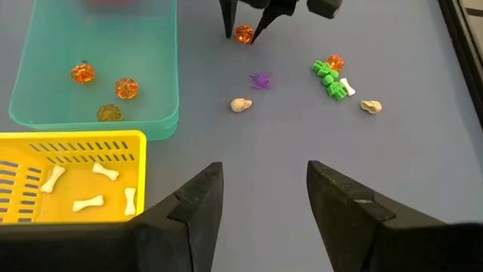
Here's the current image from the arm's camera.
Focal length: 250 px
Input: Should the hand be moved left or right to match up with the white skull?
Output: Horizontally, the white skull is offset from the gripper to the left.
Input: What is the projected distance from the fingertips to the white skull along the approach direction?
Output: Only counting the approach direction, the white skull is forward of the fingertip plane by 174 millimeters.
